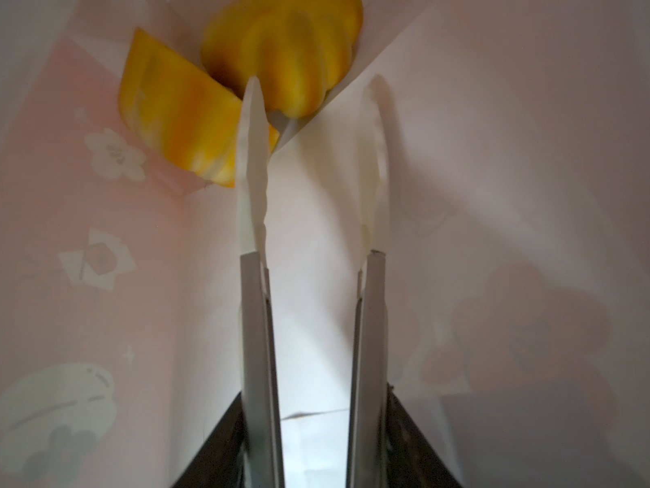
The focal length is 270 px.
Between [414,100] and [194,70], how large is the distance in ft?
0.396

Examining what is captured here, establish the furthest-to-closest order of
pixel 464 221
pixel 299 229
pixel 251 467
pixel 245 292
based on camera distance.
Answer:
pixel 299 229
pixel 464 221
pixel 245 292
pixel 251 467

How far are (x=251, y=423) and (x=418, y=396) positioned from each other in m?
0.091

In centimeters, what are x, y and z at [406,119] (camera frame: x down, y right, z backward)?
(-6.5, 4.5, -15.6)

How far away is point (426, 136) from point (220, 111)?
11.5cm

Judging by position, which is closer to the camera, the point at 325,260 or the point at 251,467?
the point at 251,467

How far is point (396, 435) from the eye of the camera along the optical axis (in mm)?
73

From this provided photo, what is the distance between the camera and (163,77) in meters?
0.146

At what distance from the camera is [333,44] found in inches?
6.22

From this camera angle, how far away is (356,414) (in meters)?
0.083

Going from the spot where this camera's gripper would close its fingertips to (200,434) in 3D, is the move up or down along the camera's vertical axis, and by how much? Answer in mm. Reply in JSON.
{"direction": "down", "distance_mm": 78}

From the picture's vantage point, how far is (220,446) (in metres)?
0.066

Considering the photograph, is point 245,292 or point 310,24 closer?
point 245,292

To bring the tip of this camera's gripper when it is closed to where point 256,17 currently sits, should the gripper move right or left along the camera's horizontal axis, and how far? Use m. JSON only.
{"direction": "left", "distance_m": 0.033}

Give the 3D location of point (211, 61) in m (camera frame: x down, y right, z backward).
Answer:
(-0.101, -0.067, -0.160)

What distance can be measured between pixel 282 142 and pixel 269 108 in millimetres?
27

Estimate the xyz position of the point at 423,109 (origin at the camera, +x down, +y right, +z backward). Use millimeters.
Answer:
(-69, 53, -152)

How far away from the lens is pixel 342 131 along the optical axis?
173 millimetres

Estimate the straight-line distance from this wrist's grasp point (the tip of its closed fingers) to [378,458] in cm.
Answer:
2.6

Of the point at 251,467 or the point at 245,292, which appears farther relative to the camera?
the point at 245,292

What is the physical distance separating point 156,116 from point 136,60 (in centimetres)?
2.8

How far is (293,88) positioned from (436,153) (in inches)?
3.45

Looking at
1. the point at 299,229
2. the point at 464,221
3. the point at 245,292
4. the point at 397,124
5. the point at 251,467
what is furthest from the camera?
the point at 299,229

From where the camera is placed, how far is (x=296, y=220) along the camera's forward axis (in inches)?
7.09

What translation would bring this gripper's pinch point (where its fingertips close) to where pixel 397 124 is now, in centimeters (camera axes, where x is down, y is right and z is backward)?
(-11.5, 4.5, -6.4)

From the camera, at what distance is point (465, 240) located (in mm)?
136

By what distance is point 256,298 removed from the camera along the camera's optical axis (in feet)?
0.321
